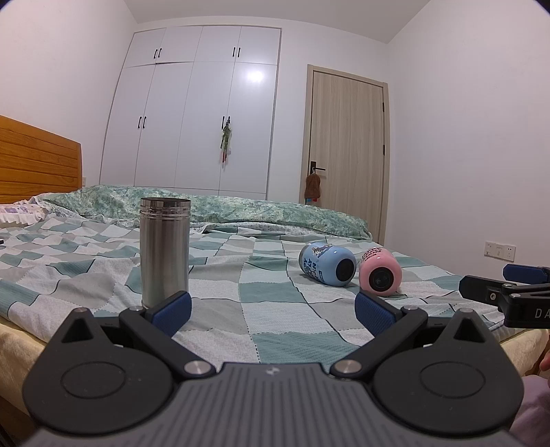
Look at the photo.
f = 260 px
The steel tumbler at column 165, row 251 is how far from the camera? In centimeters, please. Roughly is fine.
26
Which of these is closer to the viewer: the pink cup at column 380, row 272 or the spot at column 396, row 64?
pink cup at column 380, row 272
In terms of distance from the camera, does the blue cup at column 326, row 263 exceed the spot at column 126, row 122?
no
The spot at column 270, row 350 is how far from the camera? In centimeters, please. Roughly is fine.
23
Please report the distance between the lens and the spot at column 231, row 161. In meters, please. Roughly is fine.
2.26
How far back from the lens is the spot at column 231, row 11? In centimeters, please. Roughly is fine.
202
